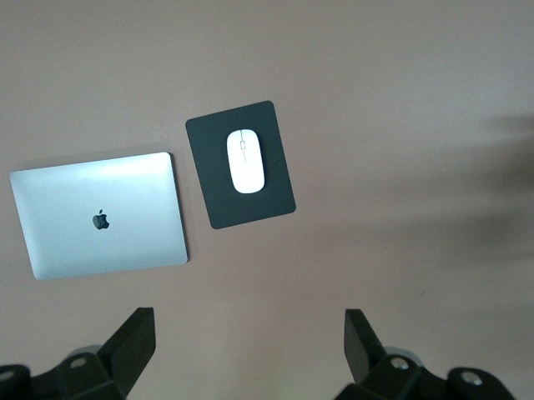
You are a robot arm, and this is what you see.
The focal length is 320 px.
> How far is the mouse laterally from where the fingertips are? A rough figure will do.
Left 4 cm.
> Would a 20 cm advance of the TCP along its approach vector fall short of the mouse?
Yes.
